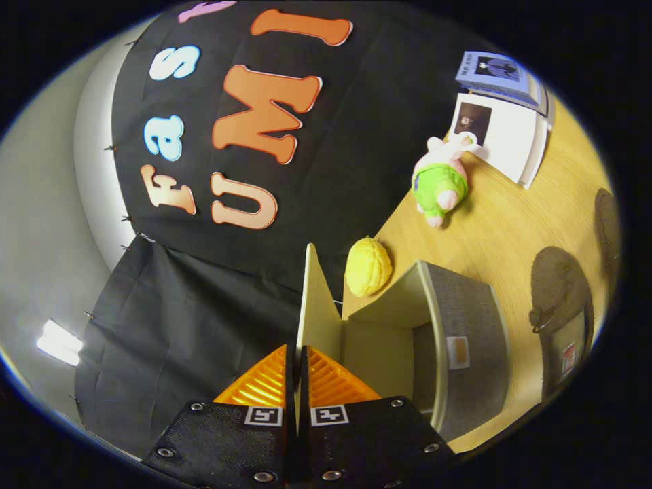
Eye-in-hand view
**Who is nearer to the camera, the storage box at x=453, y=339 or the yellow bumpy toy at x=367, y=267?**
the storage box

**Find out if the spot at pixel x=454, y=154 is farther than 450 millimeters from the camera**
no

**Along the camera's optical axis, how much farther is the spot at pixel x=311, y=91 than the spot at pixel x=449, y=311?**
about 285 millimeters

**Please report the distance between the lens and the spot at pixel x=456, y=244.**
about 395 millimeters

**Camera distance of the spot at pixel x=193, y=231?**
about 981 millimeters

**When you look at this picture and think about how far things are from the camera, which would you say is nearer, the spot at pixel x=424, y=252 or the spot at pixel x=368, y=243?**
the spot at pixel x=424, y=252

